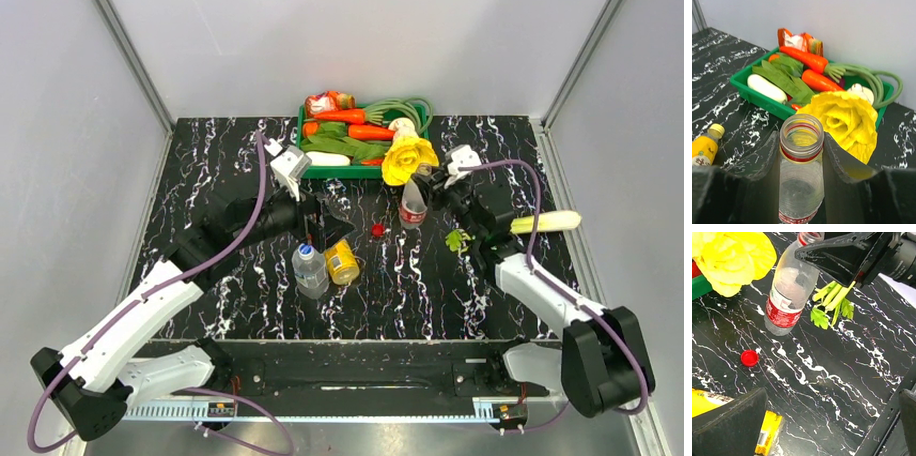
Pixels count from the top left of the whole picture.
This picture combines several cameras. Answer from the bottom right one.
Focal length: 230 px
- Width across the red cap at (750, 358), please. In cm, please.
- 3 cm
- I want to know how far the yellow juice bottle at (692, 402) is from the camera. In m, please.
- 0.34 m
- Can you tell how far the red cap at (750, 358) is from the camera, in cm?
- 45 cm
